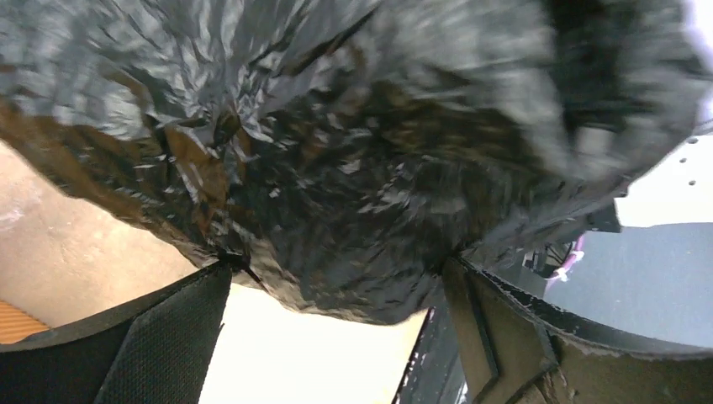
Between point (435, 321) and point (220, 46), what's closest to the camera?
Point (220, 46).
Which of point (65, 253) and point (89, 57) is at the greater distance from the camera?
Point (65, 253).
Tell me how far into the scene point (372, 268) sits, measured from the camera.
12.2 centimeters.
